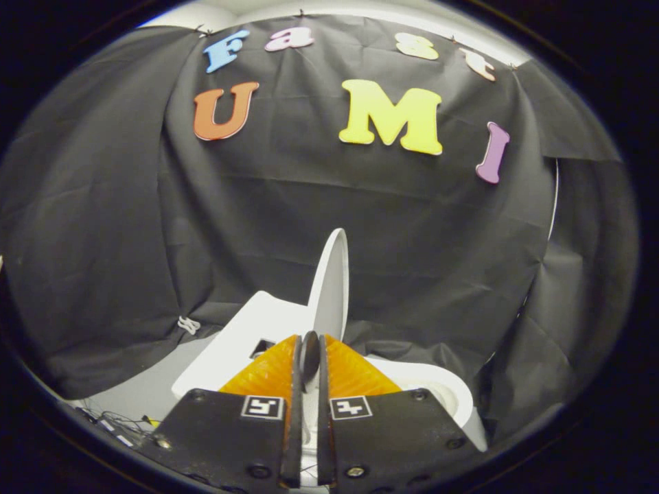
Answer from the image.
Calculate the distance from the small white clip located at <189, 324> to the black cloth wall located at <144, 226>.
A string stretched from the small white clip located at <189, 324> to the black cloth wall located at <144, 226> would measure 73.8 centimeters.
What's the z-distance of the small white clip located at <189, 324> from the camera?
The camera sees the small white clip located at <189, 324> at a depth of 108.5 centimeters.
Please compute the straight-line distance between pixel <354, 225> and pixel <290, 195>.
The straight-line distance between pixel <354, 225> and pixel <290, 195> is 29.9 centimeters.
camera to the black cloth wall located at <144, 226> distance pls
From where the picture was taken, the black cloth wall located at <144, 226> is about 78.8 centimeters away.
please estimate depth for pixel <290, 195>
The camera sees pixel <290, 195> at a depth of 88.7 centimeters.
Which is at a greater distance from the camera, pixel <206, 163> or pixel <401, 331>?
Depth comparison of pixel <206, 163> and pixel <401, 331>: the farther is pixel <401, 331>.
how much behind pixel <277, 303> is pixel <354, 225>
The distance from the camera to pixel <354, 225> minus the distance to pixel <277, 303> comes out to 41.4 centimeters.
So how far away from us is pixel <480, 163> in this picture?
From where the picture was taken, pixel <480, 163> is about 71.0 centimeters away.
